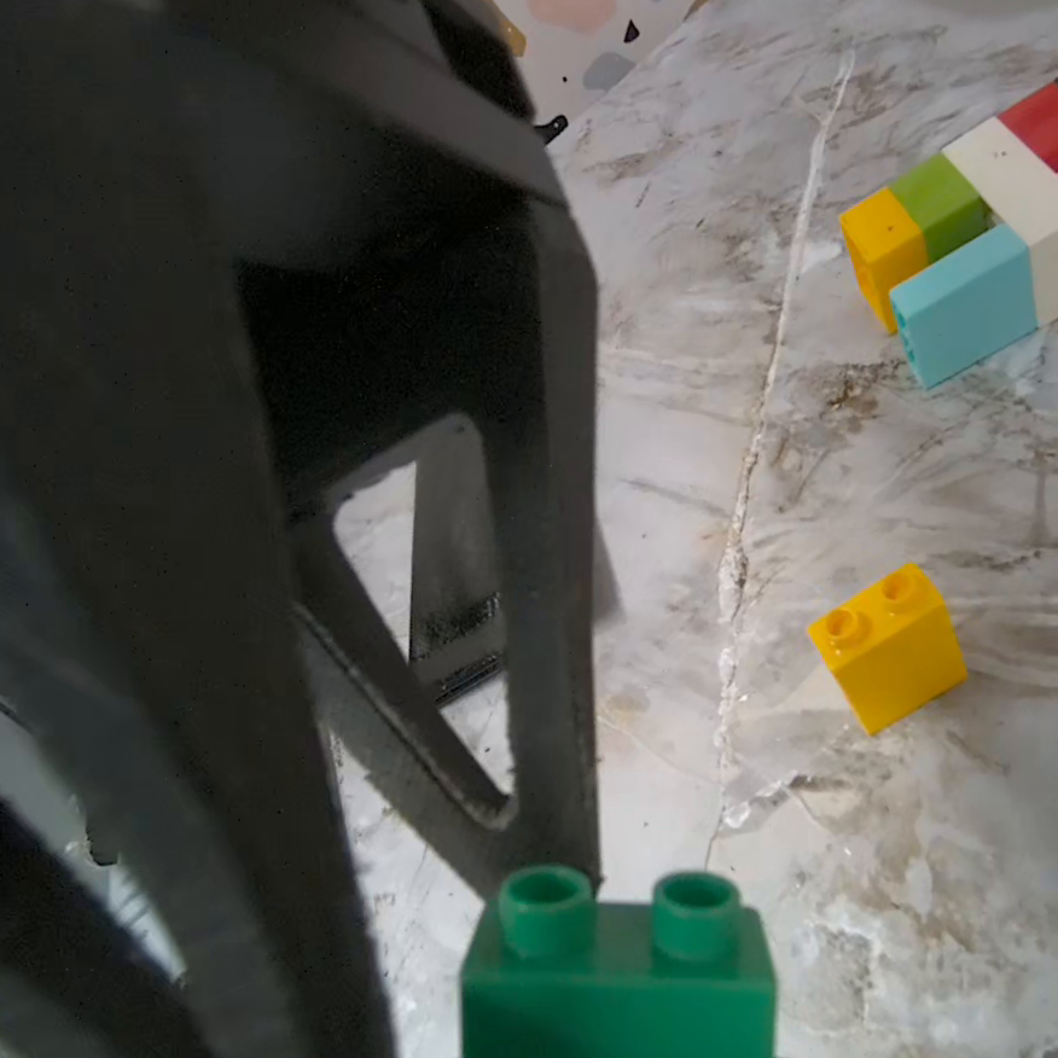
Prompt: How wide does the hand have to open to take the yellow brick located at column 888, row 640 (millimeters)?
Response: It's about 31 mm across.

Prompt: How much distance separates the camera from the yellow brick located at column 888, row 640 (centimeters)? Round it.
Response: The yellow brick located at column 888, row 640 sits about 20 cm away.

